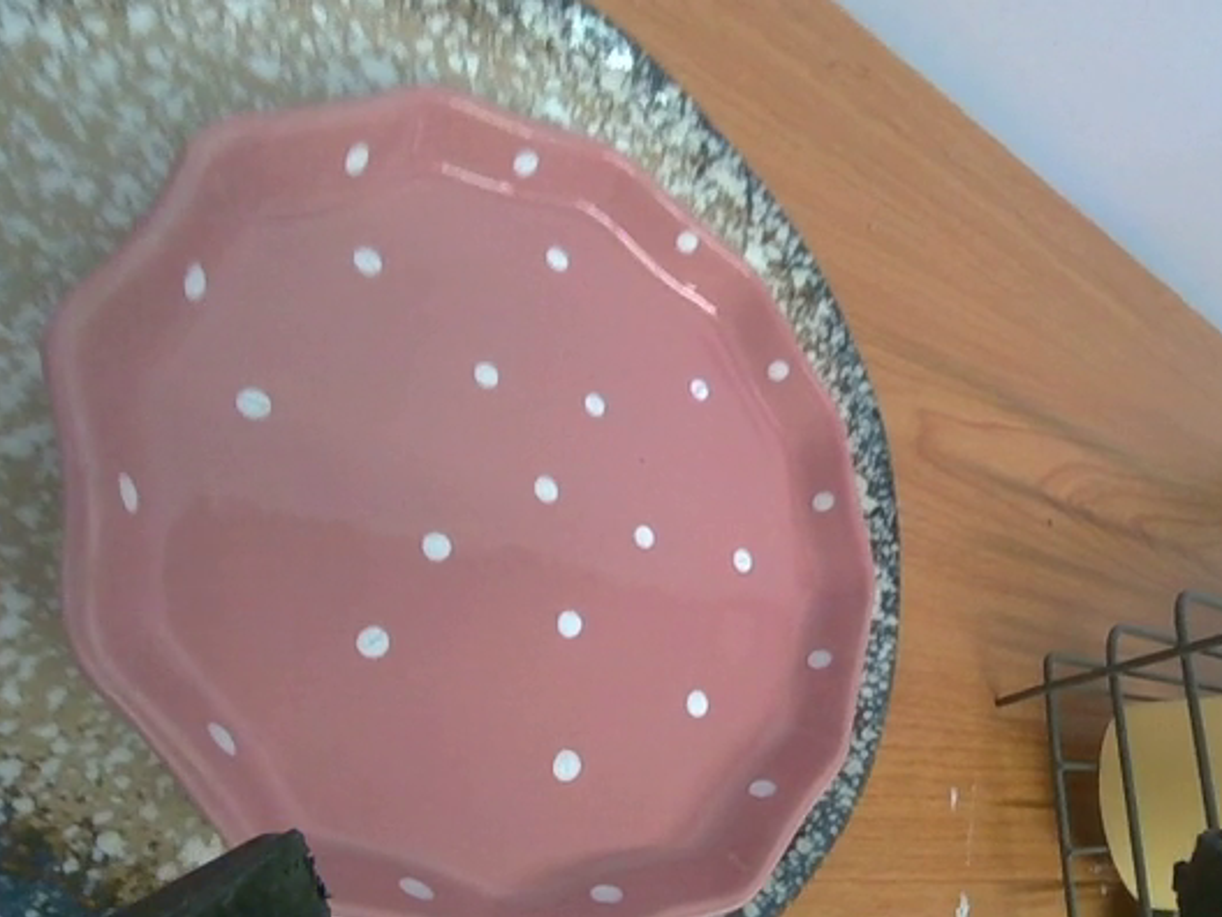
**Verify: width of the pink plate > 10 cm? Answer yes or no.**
Yes.

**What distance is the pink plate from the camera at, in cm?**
Roughly 19.7 cm.

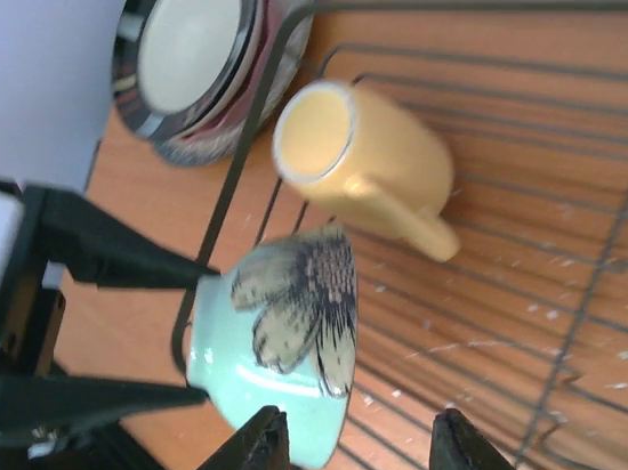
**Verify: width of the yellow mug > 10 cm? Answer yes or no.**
No.

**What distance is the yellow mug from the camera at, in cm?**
Roughly 22.5 cm.

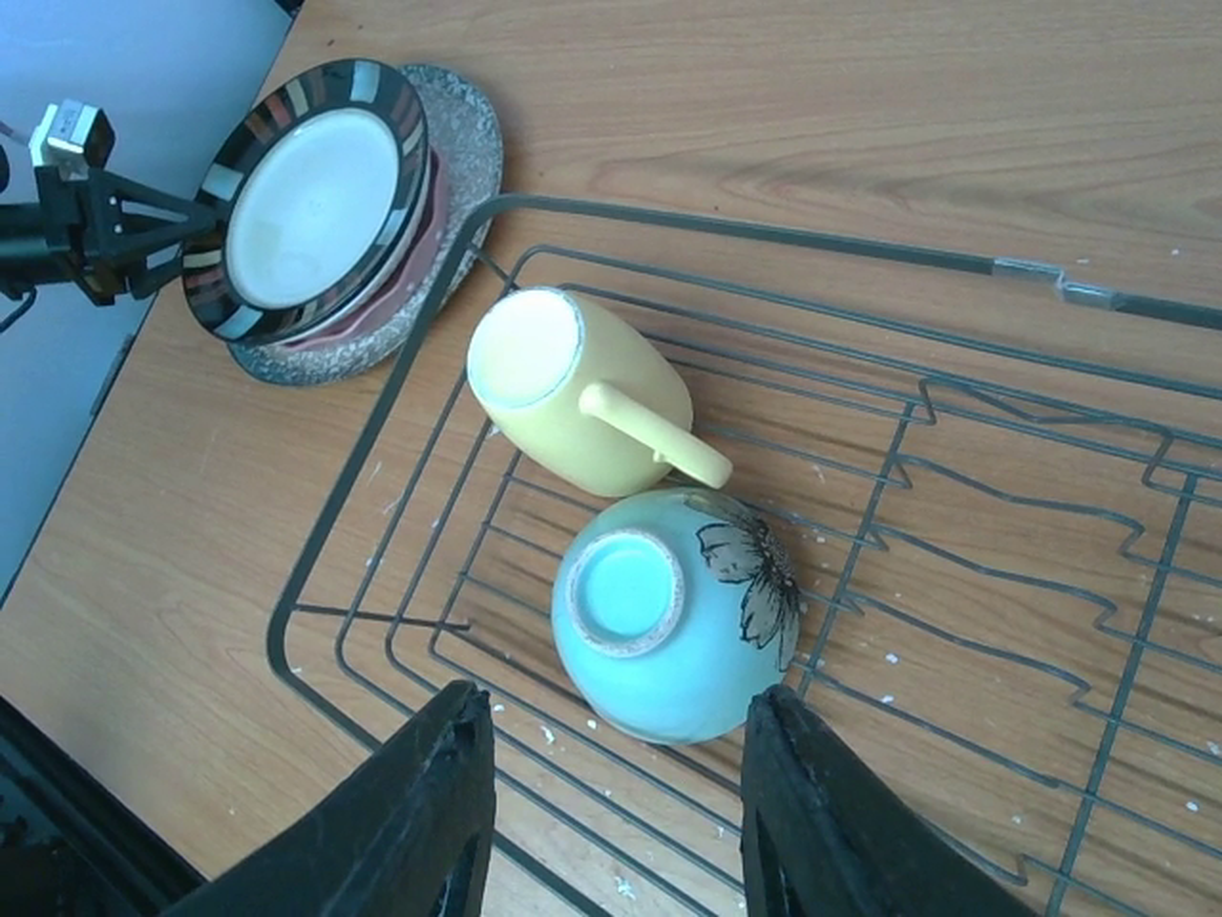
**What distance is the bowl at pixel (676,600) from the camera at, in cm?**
Roughly 29.6 cm.

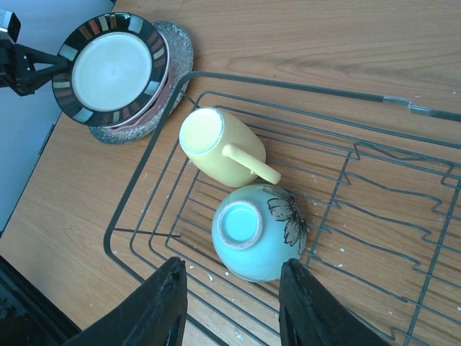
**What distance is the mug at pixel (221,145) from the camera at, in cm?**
Roughly 29.8 cm.

